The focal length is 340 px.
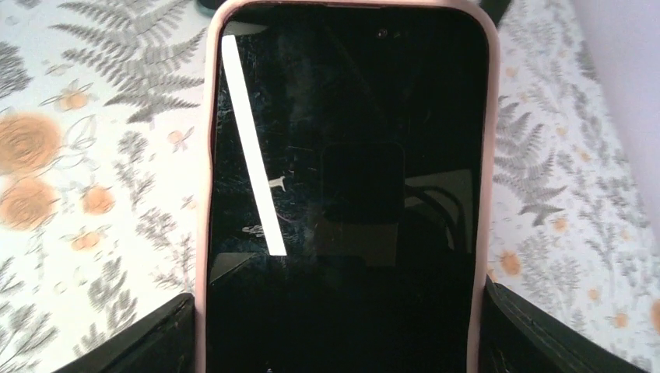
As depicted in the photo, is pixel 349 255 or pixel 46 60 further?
pixel 46 60

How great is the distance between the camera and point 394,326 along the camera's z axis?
0.286 ft

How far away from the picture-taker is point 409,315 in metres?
0.087

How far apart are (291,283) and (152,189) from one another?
18.6 cm

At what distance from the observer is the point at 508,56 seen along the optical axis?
0.374 metres

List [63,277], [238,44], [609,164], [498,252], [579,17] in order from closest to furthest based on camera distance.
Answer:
[238,44] < [63,277] < [498,252] < [609,164] < [579,17]

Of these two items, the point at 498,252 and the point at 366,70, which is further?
the point at 498,252

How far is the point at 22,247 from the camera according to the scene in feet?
0.667

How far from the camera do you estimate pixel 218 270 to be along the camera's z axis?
0.284ft

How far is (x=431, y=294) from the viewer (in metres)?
0.087

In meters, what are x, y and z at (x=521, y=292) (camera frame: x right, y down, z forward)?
(0.178, 0.096, 0.310)

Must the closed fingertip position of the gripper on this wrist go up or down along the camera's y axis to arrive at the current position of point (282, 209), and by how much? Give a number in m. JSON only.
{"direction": "up", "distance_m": 0.029}

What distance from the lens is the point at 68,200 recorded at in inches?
8.50

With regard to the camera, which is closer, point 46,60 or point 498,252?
point 46,60

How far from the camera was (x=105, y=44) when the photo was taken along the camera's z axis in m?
0.243

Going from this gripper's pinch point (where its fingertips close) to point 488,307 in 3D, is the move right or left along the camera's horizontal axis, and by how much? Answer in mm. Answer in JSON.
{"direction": "right", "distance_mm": 39}

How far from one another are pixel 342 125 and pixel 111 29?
25.1 cm

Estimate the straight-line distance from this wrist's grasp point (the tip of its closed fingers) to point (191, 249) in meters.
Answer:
0.169

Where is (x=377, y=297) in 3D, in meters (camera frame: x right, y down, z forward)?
(0.012, 0.028, 0.087)

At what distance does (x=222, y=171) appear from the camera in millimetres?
87

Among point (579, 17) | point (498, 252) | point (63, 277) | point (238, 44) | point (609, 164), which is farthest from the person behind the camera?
point (579, 17)

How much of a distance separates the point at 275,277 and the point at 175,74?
22.6cm

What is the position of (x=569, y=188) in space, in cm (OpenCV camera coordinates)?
(25.7, -0.1, 35.8)

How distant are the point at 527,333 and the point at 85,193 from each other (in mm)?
255

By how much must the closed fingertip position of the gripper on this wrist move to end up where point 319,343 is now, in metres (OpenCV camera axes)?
(-0.005, 0.007, -0.008)

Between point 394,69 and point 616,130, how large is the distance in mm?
462

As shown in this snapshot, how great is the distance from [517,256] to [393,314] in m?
0.283
